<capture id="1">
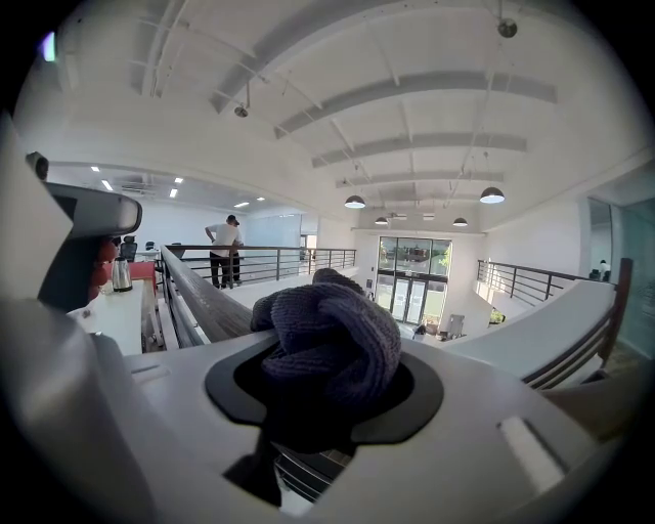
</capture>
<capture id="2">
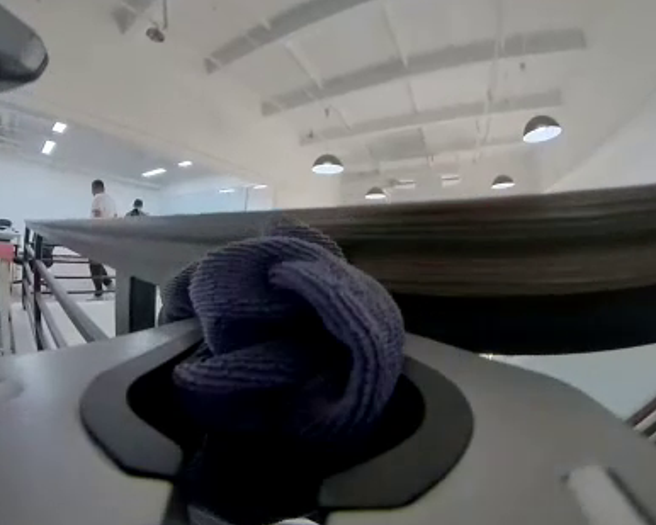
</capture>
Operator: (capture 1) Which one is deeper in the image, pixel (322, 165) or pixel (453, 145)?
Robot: Pixel (322, 165).
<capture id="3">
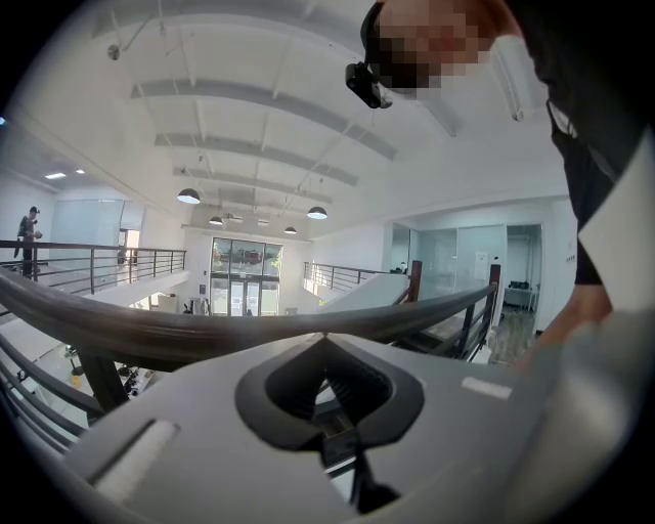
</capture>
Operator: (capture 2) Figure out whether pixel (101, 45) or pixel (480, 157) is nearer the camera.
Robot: Pixel (101, 45).
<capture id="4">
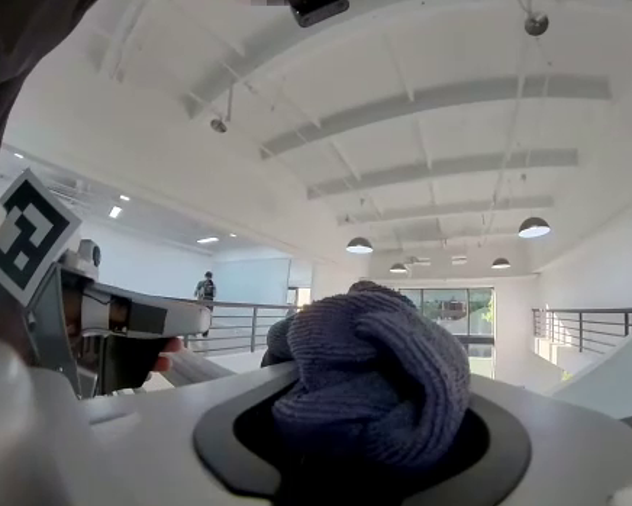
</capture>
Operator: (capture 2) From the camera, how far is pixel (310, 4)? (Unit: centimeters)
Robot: Roughly 161 centimeters.
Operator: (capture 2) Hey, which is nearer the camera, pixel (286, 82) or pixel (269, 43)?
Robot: Pixel (269, 43).
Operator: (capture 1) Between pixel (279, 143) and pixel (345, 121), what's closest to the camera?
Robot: Pixel (345, 121).
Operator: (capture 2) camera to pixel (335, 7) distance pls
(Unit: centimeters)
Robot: Roughly 160 centimeters.
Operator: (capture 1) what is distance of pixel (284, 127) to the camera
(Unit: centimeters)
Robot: Roughly 218 centimeters.
